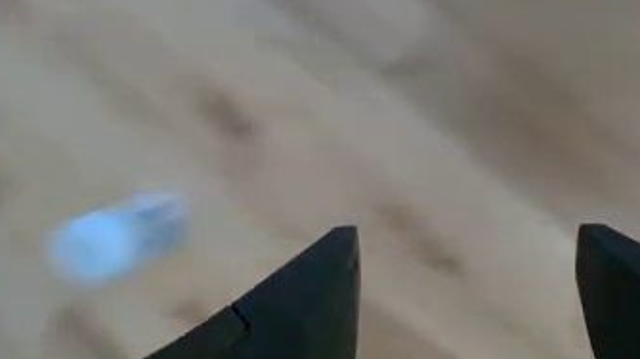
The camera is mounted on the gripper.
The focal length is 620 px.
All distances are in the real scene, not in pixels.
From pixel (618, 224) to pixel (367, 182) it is 12.4 centimetres.
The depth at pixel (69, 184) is 38.5 centimetres.
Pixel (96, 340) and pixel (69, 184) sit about 9.4 centimetres from each other.
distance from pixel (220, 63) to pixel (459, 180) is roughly 14.0 centimetres
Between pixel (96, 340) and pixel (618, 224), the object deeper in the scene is pixel (96, 340).
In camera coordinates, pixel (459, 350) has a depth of 31.6 centimetres.
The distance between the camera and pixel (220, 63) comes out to 33.7 centimetres.
